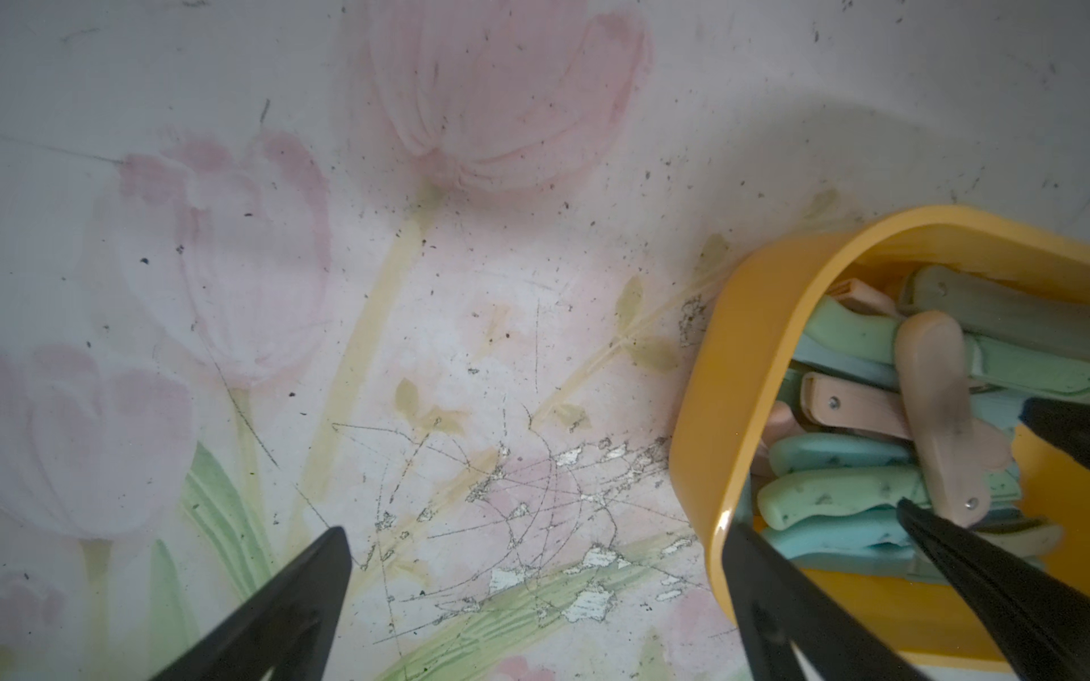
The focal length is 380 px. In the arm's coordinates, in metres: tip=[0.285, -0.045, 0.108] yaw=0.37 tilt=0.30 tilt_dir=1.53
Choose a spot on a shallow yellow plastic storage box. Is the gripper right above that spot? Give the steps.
Shallow yellow plastic storage box: pixel (925, 622)
Going straight down, the gripper lands at: (516, 402)
Gap right in the picture ≈ 0.184 m
Gap up in the picture ≈ -0.091 m
Picture right, in the arm's axes = (cos(yaw), sin(yaw)) = (cos(0.37), sin(0.37)) = (0.932, 0.362)
Picture up, in the arm's axes = (-sin(yaw), cos(yaw)) = (-0.362, 0.932)
Move = gap right * picture right + gap up * picture up = 0.184 * (0.932, 0.362) + (-0.091) * (-0.362, 0.932) = (0.204, -0.018) m
Target = tip + move = (0.285, -0.045) + (0.204, -0.018) = (0.489, -0.063) m
Length of the move = sqrt(0.204^2 + (-0.018)^2) = 0.205 m
Lined up (within 0.02 m)? 0.205 >= 0.02, so no
